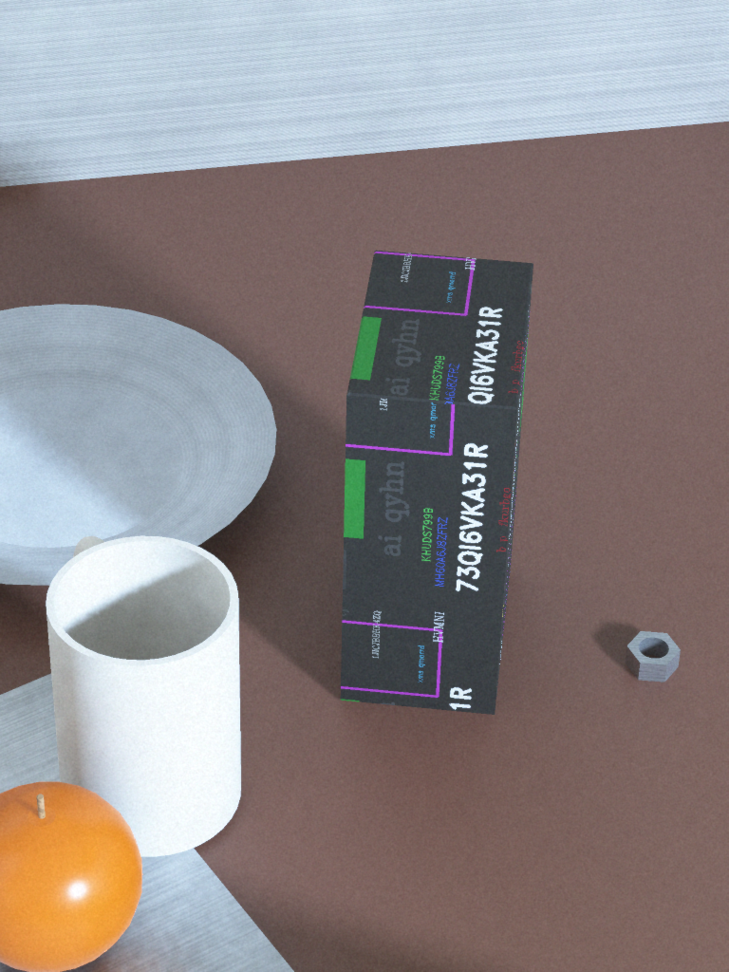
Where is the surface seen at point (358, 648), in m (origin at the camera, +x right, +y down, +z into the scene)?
(-0.002, 0.066, 1.056)

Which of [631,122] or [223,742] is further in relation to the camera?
[631,122]

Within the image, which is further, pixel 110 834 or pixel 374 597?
pixel 374 597

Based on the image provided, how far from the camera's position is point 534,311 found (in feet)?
4.22

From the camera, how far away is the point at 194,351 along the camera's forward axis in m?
1.23

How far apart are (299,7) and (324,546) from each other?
322mm

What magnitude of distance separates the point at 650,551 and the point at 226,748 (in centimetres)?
24.9

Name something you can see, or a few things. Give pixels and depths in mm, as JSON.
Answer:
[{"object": "nut", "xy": [654, 647], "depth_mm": 1098}]

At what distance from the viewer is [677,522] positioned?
3.828 feet

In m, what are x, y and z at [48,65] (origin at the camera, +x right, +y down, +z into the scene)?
(-0.159, -0.212, 1.320)

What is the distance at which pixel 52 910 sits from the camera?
3.022 ft

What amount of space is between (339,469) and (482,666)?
0.17 meters

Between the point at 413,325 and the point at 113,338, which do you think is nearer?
the point at 413,325

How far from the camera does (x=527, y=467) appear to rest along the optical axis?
119.4cm

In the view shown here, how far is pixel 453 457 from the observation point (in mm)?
986

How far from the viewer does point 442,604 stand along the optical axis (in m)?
1.03

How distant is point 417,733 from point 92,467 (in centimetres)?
21.6

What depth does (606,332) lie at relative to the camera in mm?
1274
